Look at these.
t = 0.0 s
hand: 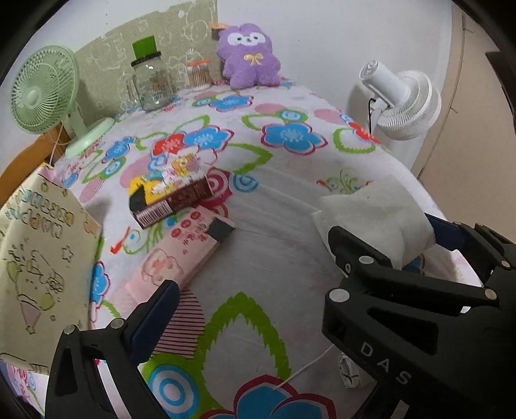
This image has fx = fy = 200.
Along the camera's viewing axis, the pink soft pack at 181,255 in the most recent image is 130mm out.
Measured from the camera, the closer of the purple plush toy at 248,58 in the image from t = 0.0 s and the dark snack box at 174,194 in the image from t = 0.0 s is the dark snack box.
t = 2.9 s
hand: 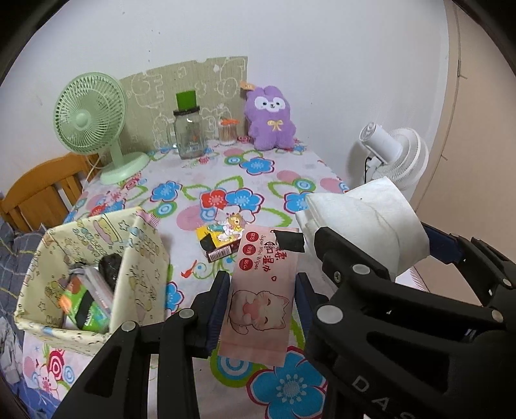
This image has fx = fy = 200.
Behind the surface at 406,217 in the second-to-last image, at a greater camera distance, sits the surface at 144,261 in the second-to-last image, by 25mm.
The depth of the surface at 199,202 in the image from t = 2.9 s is 359mm.
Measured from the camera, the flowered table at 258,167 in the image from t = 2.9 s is 455mm away.
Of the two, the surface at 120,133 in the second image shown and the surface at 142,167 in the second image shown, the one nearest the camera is the surface at 120,133 in the second image shown.
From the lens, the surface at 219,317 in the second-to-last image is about 114mm away.
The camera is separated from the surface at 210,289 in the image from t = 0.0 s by 126mm.
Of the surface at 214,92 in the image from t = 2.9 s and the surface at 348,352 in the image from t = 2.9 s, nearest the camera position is the surface at 348,352 in the image from t = 2.9 s.
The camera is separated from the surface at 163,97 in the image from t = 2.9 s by 471mm.
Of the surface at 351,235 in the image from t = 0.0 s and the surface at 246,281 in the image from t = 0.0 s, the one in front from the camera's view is the surface at 351,235 in the image from t = 0.0 s.
